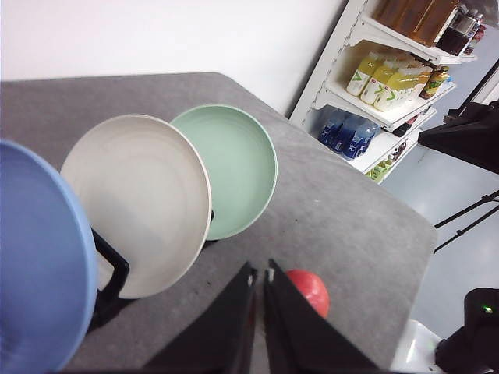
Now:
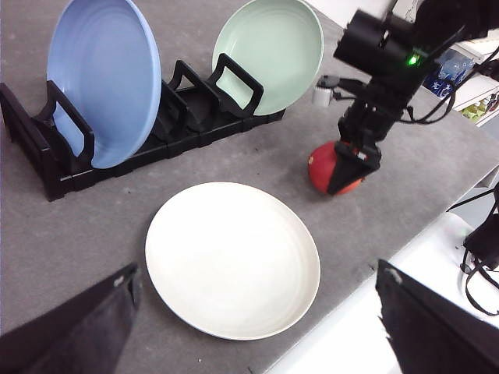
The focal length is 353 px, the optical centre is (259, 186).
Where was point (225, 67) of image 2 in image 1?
hidden
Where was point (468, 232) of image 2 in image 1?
[435, 343]
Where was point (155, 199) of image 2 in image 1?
out of view
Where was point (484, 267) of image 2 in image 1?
out of view
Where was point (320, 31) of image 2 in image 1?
[271, 147]
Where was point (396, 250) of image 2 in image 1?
out of view
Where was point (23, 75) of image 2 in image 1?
out of view
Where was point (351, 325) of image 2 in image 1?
out of view
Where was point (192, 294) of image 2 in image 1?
out of view
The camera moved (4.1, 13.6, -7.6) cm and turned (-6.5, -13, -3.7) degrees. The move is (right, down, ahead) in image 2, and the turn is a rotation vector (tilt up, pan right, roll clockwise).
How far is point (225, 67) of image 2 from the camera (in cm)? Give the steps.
Same point in image 1: hidden, so can't triangulate
Depth by eye ≈ 61.7 cm
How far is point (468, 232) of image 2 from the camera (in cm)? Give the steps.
Same point in image 1: (435, 343)
Lens distortion: small
Corrected for the turn = (435, 343) rotated by (6.5, 13, 3.7) degrees = (526, 331)
Parallax in y = 331 - 232 = 99 px
Pixels from centre = 331 - 186 = 145 px
Depth = (focal length * move down - pixels from centre * move ahead) / parallax = (353 * 13.6 - 145 * (-7.6)) / 99 = (4800.8 - (-1102)) / 99 = 5902.8 / 99 = 59.6 cm
